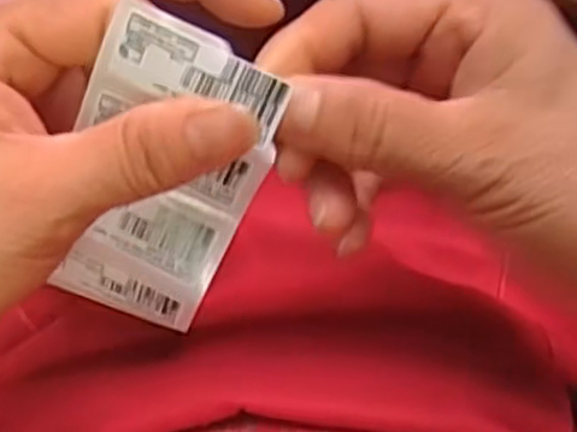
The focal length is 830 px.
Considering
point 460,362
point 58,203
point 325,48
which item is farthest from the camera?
point 460,362

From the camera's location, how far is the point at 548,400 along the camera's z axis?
0.269 meters

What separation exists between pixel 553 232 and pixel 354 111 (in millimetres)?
58

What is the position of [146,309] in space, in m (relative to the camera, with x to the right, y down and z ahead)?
(-0.043, 0.028, 0.250)

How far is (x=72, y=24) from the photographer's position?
0.206 meters

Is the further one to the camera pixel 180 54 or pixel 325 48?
pixel 325 48

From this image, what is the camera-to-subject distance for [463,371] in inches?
10.70

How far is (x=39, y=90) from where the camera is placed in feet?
0.719

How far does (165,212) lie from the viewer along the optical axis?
23.2cm

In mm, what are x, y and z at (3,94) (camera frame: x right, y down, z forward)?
(-71, -30, 205)

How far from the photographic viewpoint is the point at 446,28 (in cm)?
22.0

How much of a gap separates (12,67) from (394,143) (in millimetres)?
97

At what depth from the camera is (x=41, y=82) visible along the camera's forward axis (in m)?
0.217

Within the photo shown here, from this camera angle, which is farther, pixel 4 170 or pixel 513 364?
pixel 513 364

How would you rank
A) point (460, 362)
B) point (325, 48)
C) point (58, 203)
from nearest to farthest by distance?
point (58, 203) → point (325, 48) → point (460, 362)

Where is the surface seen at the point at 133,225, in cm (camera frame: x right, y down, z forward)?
(-4.4, 0.3, 23.4)

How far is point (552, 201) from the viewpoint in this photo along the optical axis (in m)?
0.203

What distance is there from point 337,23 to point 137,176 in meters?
0.068

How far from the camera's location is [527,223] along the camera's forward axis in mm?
206

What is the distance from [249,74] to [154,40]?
25 mm

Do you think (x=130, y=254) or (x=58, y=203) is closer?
(x=58, y=203)

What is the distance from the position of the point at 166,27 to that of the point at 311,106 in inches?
1.62

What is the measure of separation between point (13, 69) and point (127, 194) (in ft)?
0.140
